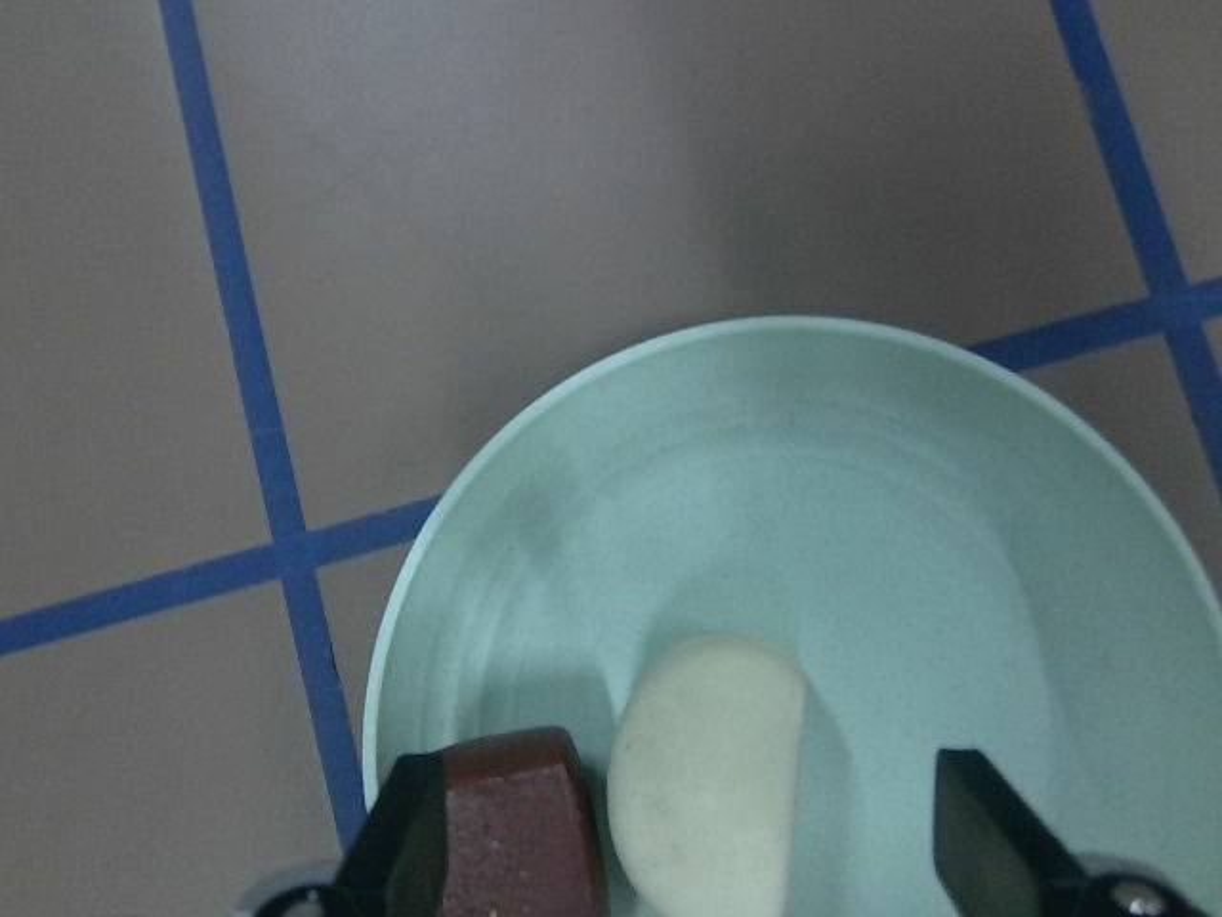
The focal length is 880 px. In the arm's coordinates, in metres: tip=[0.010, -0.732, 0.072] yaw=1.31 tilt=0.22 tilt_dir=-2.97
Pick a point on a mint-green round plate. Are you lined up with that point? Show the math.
Mint-green round plate: pixel (850, 495)
Spot straight below the gripper: (687, 742)
Offset right in the picture ≈ 0.041 m
Offset up in the picture ≈ 0.055 m
Picture right, in the arm's axes = (cos(yaw), sin(yaw)) = (cos(1.31), sin(1.31)) = (0.258, 0.966)
Picture up, in the arm's axes = (-sin(yaw), cos(yaw)) = (-0.966, 0.258)
Move = offset right · picture right + offset up · picture up = 0.041 · (0.258, 0.966) + 0.055 · (-0.966, 0.258) = (-0.043, 0.054) m
New position = tip + move = (0.010, -0.732) + (-0.043, 0.054) = (-0.033, -0.678) m
Distance to move = √((-0.043)² + 0.054²) = 0.069 m
Lined up (within 0.02 m)? 0.069 ≥ 0.02, so no
